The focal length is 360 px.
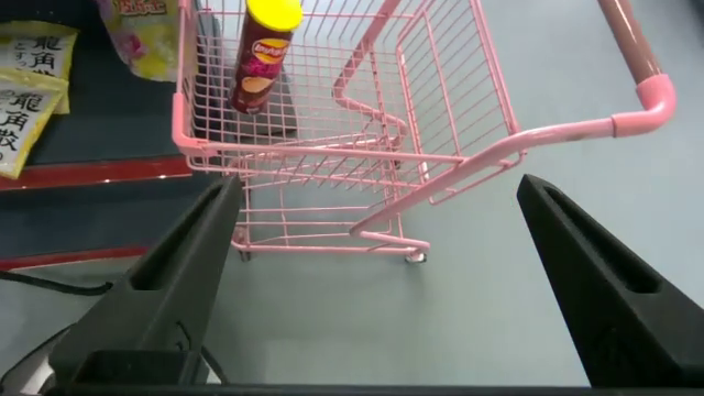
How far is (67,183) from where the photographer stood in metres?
0.632

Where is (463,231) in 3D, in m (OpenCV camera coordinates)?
(0.405, 0.114, 1.287)

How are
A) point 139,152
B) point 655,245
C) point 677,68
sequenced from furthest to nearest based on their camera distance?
point 677,68 → point 655,245 → point 139,152

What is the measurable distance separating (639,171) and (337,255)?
1422mm

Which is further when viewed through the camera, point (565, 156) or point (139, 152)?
point (565, 156)

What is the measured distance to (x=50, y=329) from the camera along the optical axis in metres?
0.940

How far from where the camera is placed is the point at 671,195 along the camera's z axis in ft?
5.187

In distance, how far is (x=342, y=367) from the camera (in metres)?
1.072

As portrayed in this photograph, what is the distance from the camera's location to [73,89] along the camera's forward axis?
2.141ft

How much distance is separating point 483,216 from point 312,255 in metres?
0.643

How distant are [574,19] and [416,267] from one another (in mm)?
1587

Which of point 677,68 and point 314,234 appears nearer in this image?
point 314,234

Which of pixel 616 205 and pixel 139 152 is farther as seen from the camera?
pixel 616 205

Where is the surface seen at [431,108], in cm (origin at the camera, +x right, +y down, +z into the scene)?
(32.3, -36.1, 142.6)

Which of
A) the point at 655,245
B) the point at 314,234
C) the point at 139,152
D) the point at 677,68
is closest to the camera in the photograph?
the point at 139,152

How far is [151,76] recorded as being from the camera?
0.671 m

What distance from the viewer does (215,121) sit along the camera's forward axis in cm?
60.4

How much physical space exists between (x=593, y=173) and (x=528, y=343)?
806 millimetres

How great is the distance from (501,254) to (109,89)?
4.043 feet

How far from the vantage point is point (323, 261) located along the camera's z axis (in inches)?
45.41

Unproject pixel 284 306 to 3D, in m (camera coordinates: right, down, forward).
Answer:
(-0.198, 0.322, 1.089)

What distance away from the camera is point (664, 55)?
6.155ft

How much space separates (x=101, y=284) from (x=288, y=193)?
1.889 feet
